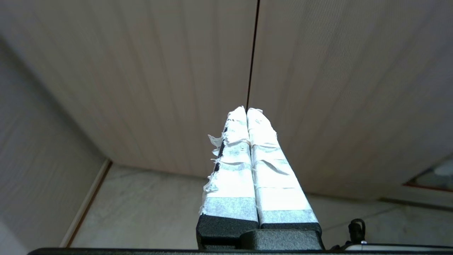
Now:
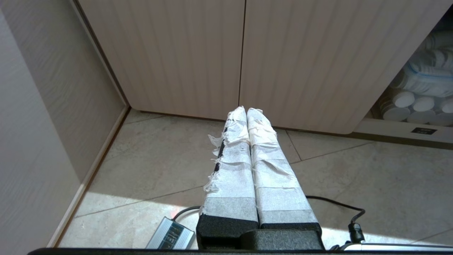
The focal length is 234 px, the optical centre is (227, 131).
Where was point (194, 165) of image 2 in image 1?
[186, 238]
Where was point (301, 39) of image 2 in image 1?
[325, 115]
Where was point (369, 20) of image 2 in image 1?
[424, 101]
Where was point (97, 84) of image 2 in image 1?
[68, 145]
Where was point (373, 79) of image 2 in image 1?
[416, 157]
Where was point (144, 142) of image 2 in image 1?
[128, 205]
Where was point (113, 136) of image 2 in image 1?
[91, 198]
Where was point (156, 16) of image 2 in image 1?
[131, 82]
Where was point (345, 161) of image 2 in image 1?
[369, 233]
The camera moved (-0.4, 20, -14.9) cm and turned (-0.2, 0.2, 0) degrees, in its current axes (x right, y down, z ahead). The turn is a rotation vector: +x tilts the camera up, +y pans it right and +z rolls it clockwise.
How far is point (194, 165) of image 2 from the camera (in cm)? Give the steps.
Same point in image 1: (186, 238)
Lens distortion: small
With the camera's turn undone = (186, 238) rotated by (0.2, -0.2, 0) degrees = (185, 237)
Parallax in y = 237 − 165 = 72 px
Pixels from centre = 237 − 131 = 106 px
Depth = (focal length × move down − pixels from centre × move ahead) ÷ parallax = (234 × 20 − 106 × (-14.9)) ÷ 72 = (4680 − (-1579.4)) ÷ 72 = 6259.4 ÷ 72 = 86.9 cm
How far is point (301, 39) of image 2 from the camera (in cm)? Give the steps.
Same point in image 1: (325, 115)
Lens distortion: small
With the camera's turn undone = (325, 115) rotated by (0.2, -0.2, 0) degrees = (324, 114)
Parallax in y = 114 − 39 = 75 px
Pixels from centre = 114 − 131 = -17 px
Depth = (focal length × move down − pixels from centre × move ahead) ÷ parallax = (234 × 20 − (-17) × (-14.9)) ÷ 75 = (4680 − 253.3) ÷ 75 = 4426.7 ÷ 75 = 59.0 cm
